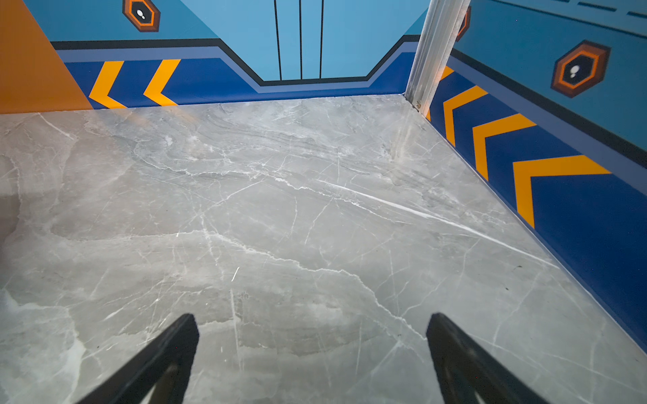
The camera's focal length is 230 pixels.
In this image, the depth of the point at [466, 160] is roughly 374 mm.
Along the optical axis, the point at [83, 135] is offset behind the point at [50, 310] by 144 mm.
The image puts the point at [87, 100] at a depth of 380 mm.
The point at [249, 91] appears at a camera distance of 415 mm.
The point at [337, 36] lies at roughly 383 mm from the camera.
